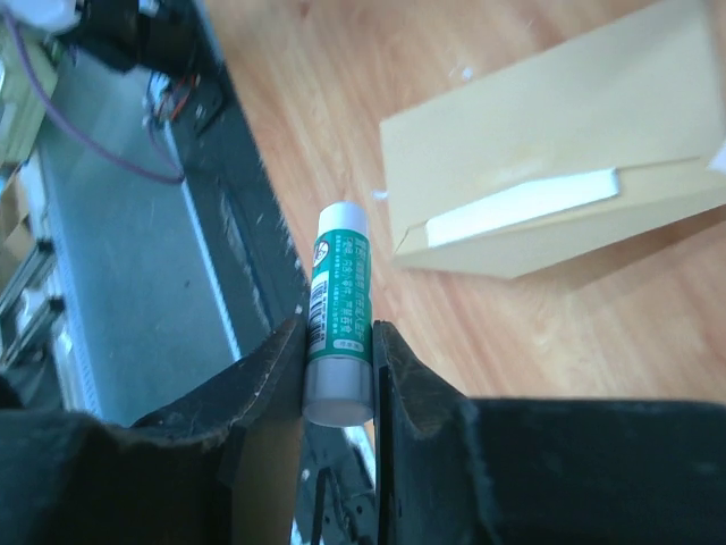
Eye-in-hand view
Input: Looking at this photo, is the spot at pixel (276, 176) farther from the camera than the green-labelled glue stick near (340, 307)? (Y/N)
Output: Y
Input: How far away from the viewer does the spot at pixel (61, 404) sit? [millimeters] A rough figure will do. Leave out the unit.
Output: 808
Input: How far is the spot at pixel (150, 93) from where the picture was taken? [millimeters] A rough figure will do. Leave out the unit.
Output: 627
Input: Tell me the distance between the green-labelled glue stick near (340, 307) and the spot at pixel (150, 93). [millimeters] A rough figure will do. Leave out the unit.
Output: 608
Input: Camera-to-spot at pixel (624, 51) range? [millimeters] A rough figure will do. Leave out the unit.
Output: 284
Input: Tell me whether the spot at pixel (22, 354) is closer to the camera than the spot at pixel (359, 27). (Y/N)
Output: N
